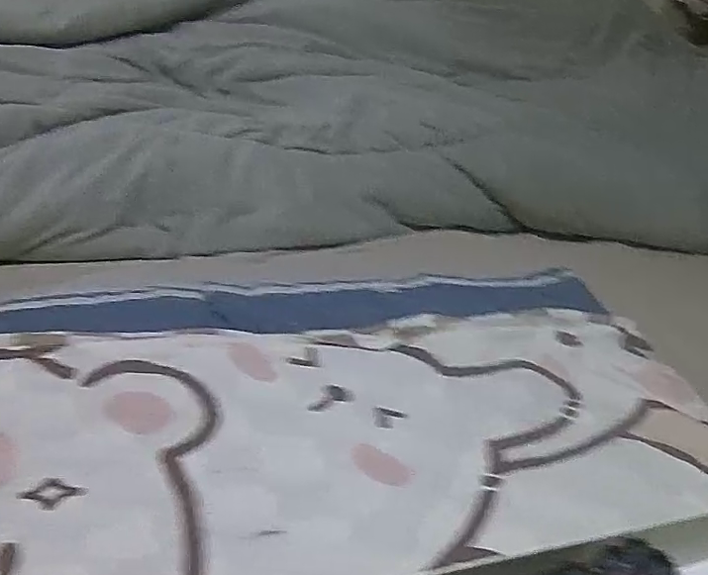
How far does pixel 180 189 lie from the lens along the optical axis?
28.66 inches

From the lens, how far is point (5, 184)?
647 mm

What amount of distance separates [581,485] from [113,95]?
640mm

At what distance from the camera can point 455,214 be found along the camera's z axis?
0.87 m

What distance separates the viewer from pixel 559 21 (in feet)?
3.78

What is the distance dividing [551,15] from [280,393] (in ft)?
2.96

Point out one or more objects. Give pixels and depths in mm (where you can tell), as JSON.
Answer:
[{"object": "grey duvet", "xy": [200, 118], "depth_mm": 788}, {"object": "bear-print blanket", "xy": [250, 444], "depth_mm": 477}, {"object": "white tray", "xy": [646, 528]}]

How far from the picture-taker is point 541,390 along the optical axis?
596 mm

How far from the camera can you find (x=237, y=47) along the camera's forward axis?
946mm

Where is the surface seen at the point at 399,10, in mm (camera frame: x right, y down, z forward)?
(68, -423, 1062)

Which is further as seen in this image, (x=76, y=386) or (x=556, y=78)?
(x=556, y=78)

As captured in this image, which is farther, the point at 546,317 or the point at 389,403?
the point at 546,317

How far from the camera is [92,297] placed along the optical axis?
24.27 inches

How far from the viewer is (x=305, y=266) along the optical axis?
0.74 m

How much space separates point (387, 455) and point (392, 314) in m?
0.19

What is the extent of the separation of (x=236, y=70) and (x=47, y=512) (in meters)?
0.67

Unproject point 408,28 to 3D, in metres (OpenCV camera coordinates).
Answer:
(0.079, -0.390, 1.052)

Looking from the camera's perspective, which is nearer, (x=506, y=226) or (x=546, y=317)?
(x=546, y=317)
